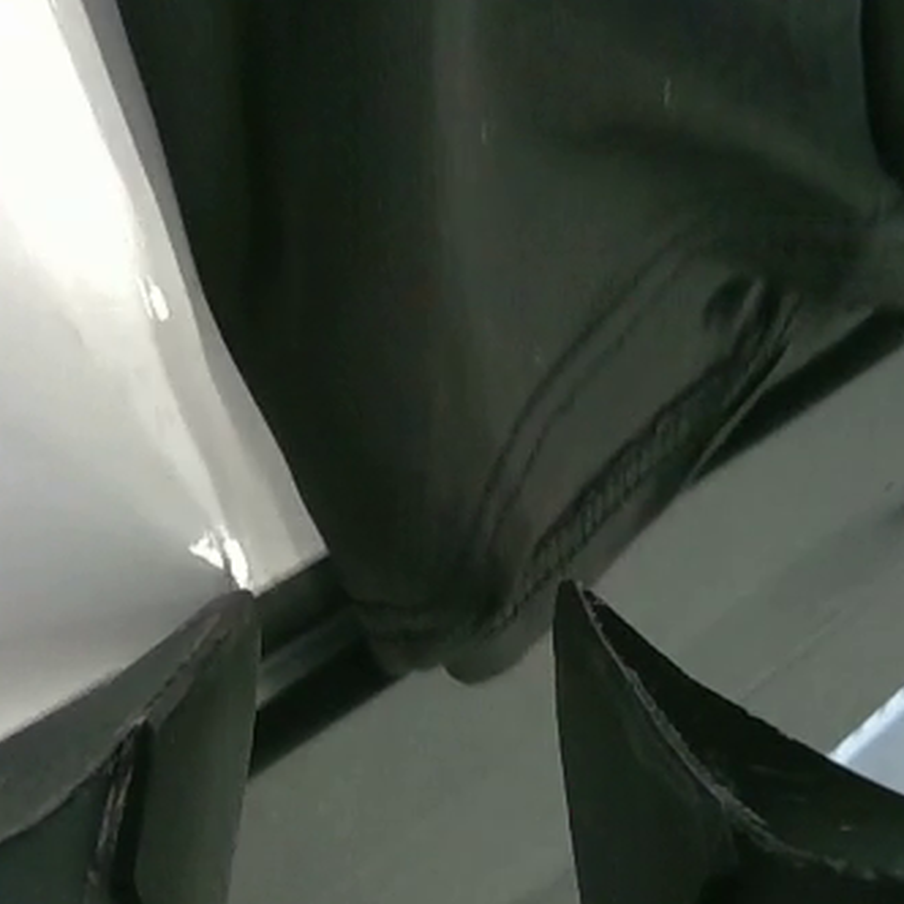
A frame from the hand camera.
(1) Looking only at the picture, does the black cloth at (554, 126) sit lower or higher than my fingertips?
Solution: higher
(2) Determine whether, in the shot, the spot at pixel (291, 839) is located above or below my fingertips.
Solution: below
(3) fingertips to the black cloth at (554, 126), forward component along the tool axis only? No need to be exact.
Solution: 5 cm
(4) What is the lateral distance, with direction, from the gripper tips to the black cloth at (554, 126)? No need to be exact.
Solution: 2 cm to the right
